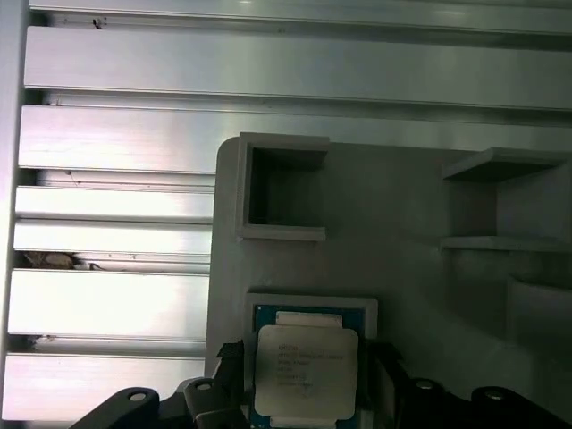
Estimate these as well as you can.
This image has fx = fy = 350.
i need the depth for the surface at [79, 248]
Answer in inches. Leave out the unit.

6.7

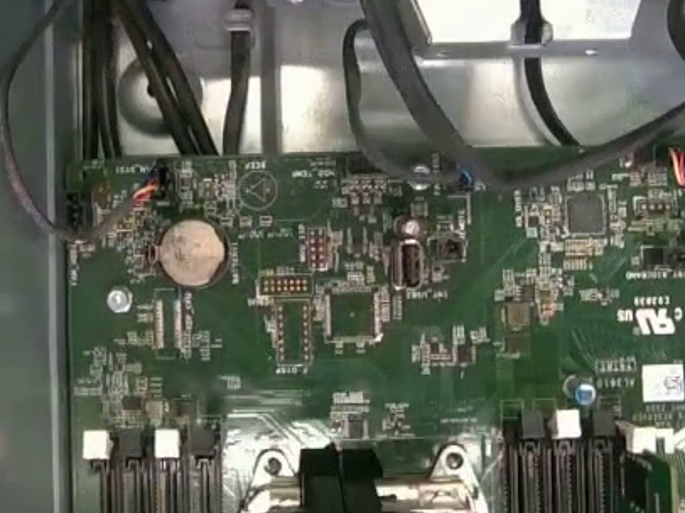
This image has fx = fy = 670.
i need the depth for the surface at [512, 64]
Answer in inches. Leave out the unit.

8.9

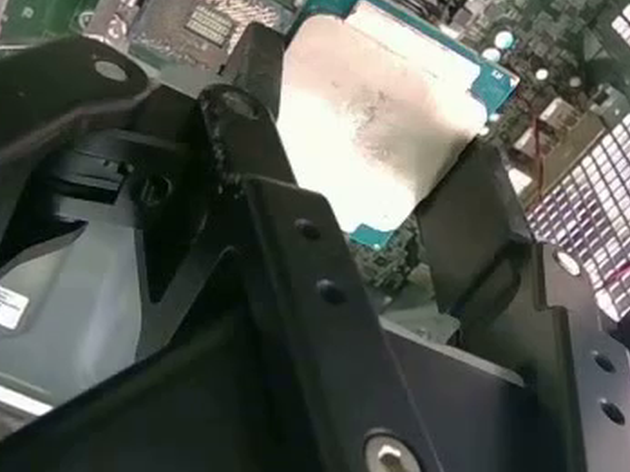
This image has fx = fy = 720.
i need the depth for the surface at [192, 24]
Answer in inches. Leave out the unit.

12.3

